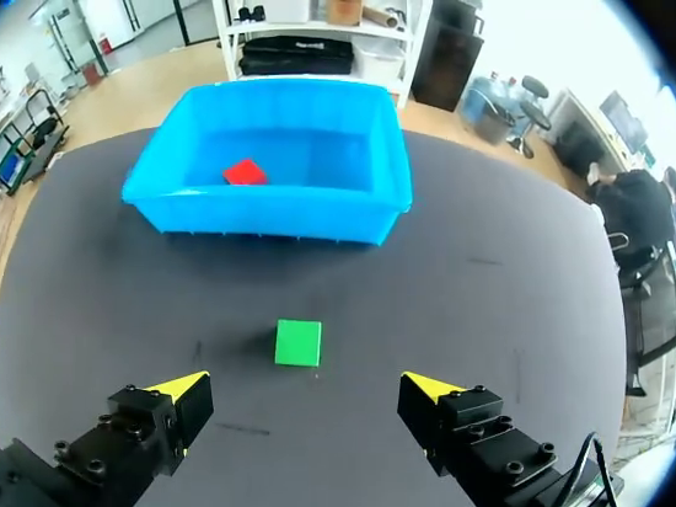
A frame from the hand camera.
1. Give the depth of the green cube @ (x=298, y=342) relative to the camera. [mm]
Depth: 172 millimeters.
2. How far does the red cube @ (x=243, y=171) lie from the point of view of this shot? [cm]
Roughly 21.3 centimeters from the viewpoint.
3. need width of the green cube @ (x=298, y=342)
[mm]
Roughly 31 millimeters.
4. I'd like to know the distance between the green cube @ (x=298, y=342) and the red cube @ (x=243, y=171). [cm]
Close to 15.6 centimeters.
